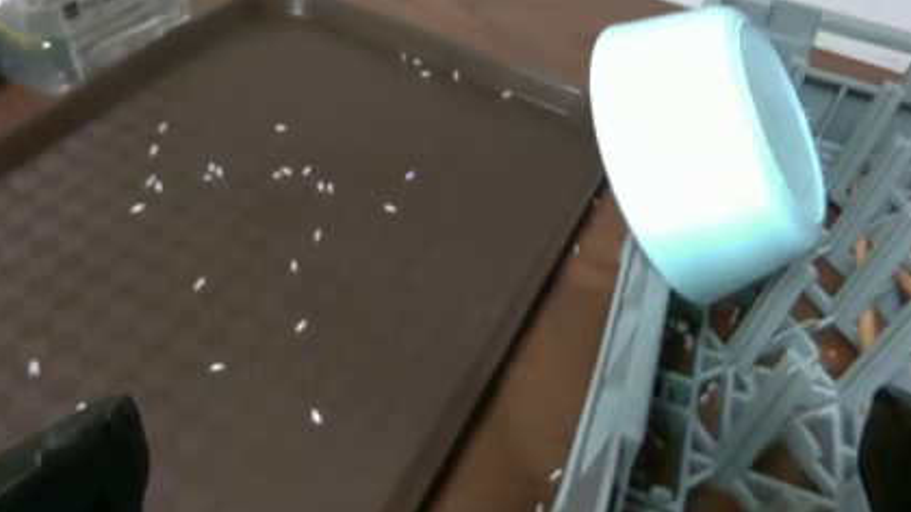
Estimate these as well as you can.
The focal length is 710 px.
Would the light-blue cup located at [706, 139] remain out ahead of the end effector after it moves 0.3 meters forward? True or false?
False.
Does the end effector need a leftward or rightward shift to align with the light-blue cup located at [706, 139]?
Right, judging by the image.
